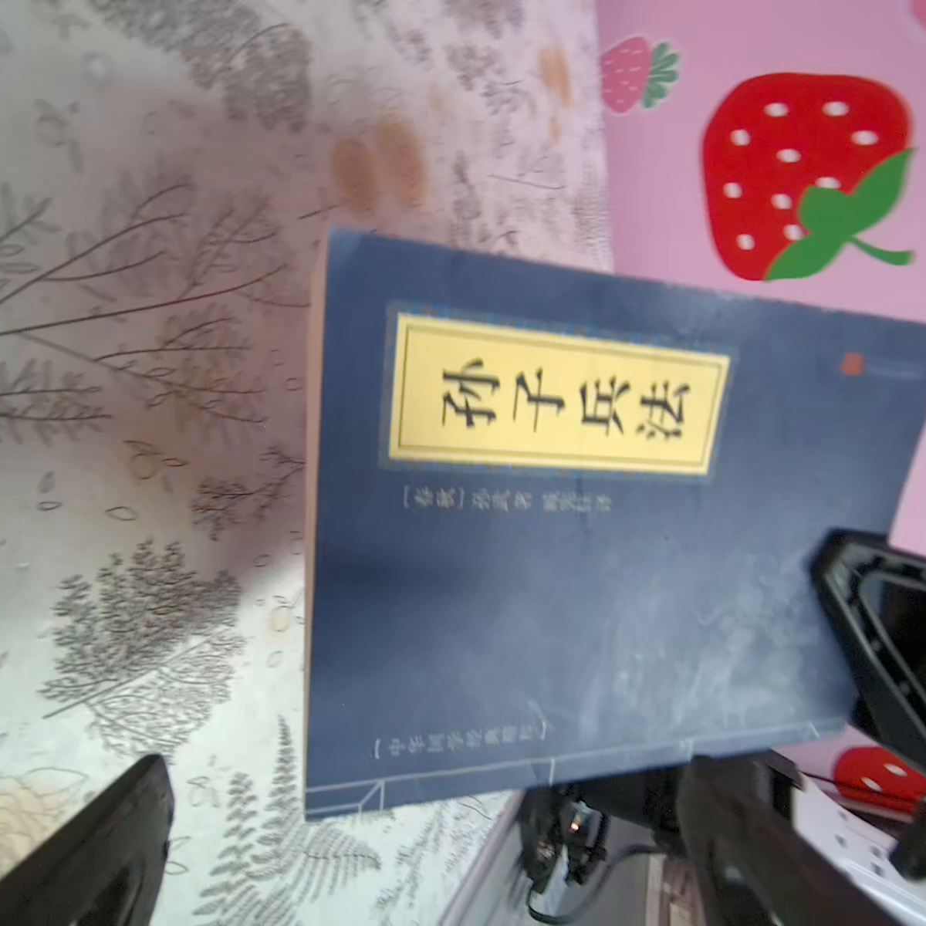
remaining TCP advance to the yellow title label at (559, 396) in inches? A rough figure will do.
2 inches.

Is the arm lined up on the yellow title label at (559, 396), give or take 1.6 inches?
No.

